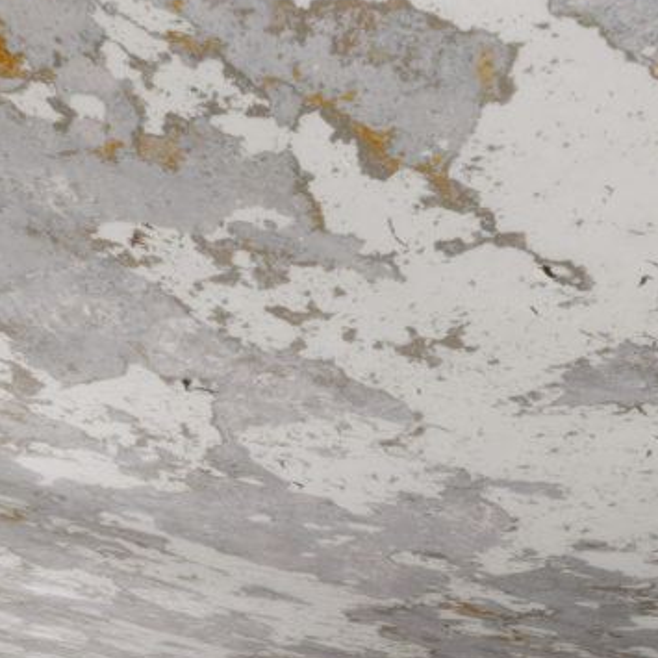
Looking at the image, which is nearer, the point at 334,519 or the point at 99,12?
the point at 99,12

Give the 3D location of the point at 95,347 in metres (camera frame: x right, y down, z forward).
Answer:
(-1.03, 0.08, 2.51)

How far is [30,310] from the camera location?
7.56 feet

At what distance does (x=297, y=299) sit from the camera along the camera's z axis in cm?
214

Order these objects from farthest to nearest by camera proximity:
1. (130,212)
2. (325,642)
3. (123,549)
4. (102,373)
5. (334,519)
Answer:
(325,642) → (123,549) → (334,519) → (102,373) → (130,212)

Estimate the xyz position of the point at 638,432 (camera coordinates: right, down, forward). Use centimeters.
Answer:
(122, 39, 276)

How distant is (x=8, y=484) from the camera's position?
4180 millimetres

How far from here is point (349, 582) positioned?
17.3 ft

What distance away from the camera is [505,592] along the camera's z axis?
16.2ft

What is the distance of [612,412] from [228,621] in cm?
605

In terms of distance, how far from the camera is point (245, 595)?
20.1ft

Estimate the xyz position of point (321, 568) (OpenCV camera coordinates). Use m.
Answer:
(-0.11, 1.80, 5.00)

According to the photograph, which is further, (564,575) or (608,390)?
(564,575)

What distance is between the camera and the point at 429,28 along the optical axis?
1280mm

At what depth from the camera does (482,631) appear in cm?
606

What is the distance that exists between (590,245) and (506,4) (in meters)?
0.83

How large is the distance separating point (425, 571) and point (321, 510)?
1244 mm

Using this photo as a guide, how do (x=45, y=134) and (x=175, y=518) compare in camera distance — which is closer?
(x=45, y=134)

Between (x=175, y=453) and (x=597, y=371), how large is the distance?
2.17 meters

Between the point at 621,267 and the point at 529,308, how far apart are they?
0.30m

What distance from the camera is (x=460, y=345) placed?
7.59 ft

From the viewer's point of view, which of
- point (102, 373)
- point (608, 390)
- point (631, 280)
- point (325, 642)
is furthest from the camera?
point (325, 642)

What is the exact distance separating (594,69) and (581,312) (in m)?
0.93
